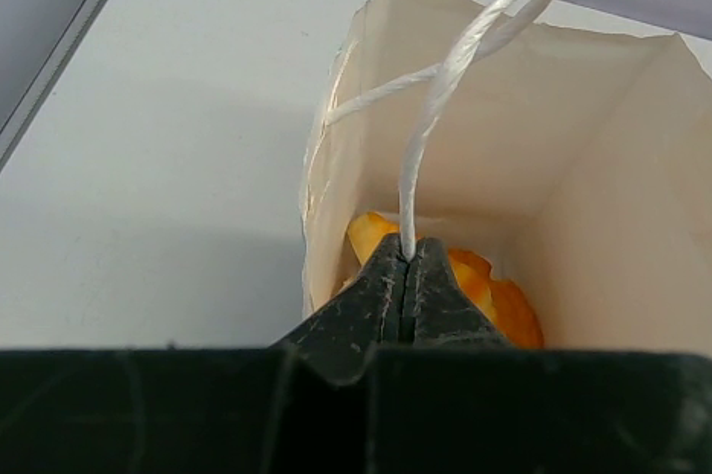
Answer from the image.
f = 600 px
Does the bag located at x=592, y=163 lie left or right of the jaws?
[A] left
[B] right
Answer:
[B] right
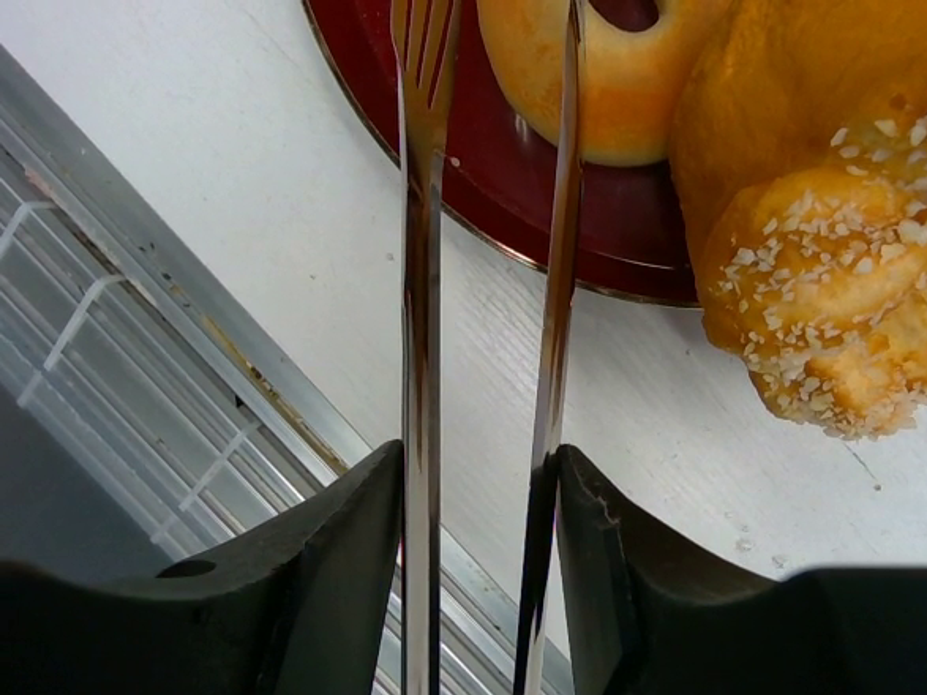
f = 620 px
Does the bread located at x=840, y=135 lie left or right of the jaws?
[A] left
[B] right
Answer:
[B] right
